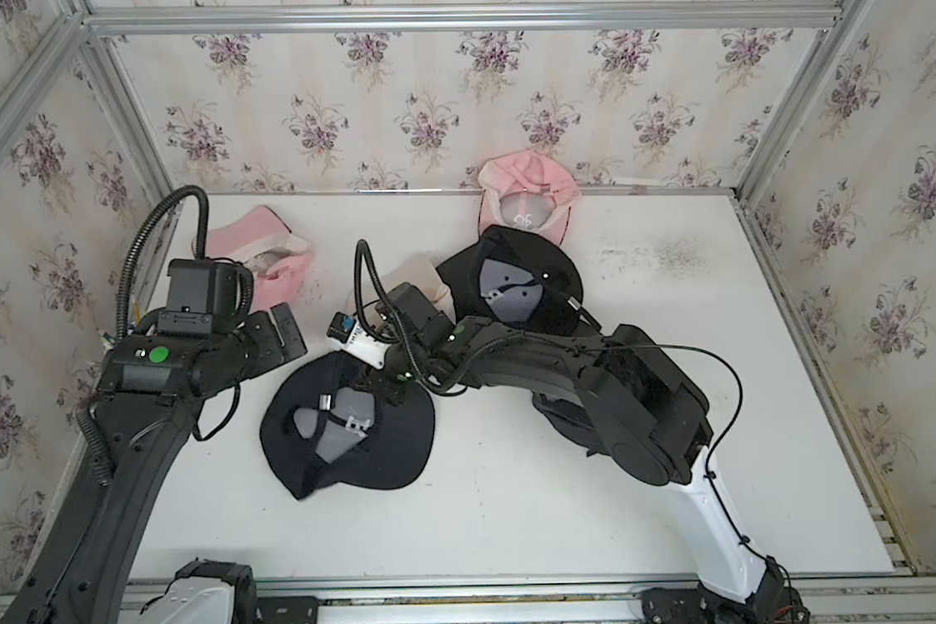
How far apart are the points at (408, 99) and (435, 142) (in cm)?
10.9
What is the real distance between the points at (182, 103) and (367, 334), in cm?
60.6
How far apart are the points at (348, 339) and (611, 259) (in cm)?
55.2
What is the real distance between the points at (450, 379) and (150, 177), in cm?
81.3
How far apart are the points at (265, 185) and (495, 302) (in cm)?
55.2
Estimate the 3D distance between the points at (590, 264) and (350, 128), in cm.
52.4
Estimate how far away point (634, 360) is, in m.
0.574
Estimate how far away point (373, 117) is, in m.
1.153
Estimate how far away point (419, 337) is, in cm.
76.5
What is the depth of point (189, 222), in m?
1.195
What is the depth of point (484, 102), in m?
1.140
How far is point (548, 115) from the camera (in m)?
1.174
